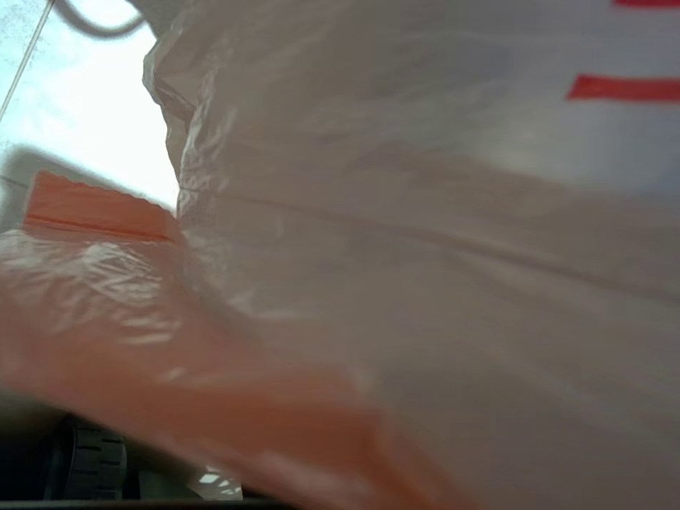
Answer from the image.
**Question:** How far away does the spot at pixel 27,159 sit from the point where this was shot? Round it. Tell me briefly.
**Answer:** The estimated depth of the spot at pixel 27,159 from the camera is 32 cm.

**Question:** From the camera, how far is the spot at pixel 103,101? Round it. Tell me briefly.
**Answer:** In this image, the depth of the spot at pixel 103,101 is roughly 31 cm.

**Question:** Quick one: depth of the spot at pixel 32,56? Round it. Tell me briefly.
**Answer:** From the lens, the spot at pixel 32,56 is about 28 cm away.

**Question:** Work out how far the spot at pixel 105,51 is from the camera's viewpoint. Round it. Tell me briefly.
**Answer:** In camera coordinates, the spot at pixel 105,51 has a depth of 29 cm.

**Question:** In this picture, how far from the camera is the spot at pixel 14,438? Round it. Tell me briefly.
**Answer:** In this image, the depth of the spot at pixel 14,438 is roughly 52 cm.

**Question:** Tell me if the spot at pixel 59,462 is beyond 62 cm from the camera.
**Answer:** nope

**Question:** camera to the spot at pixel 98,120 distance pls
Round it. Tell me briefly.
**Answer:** The spot at pixel 98,120 lies at roughly 31 cm from the camera.

